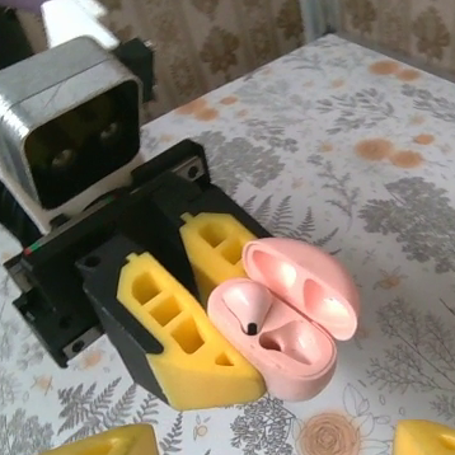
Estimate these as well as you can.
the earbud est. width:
1.3 centimetres
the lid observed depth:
16.0 centimetres
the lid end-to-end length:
4.2 centimetres
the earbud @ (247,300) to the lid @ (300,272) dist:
1.9 centimetres
